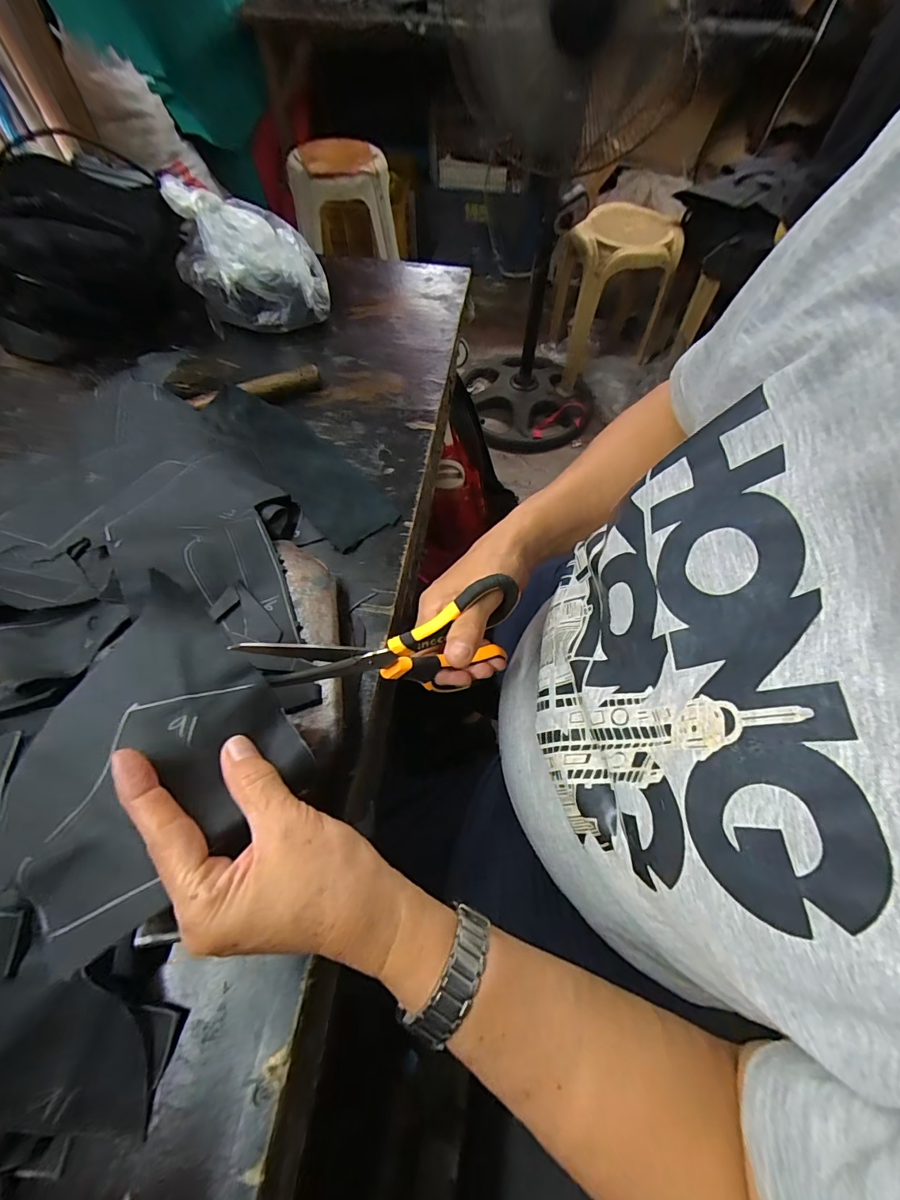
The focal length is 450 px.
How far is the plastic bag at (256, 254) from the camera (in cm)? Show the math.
Endpoints: (160, 179), (326, 320)
True size ≈ 25.8 cm
Size in pixels = sqrt((326 - 160)^2 + (320 - 179)^2) = 218 px
Depth = focal length * true size / size in pixels = 450 * 25.8 / 218 = 53.3 cm
